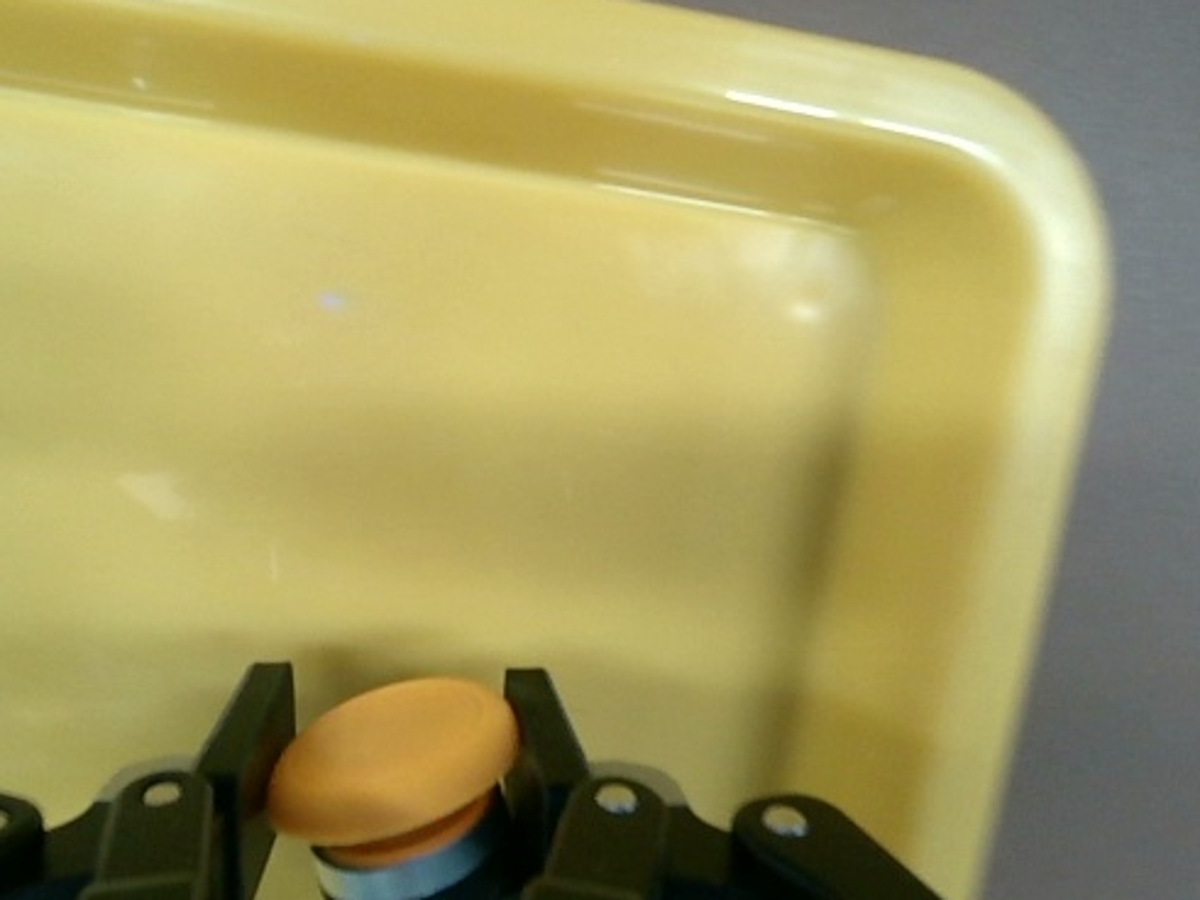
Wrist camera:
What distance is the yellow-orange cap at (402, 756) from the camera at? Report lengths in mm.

That's 128mm.

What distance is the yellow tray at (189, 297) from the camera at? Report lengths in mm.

That's 162mm.

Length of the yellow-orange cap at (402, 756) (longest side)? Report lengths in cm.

About 3.5cm, I think.

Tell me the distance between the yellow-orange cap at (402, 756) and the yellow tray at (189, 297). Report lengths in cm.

My estimate is 8.3cm.

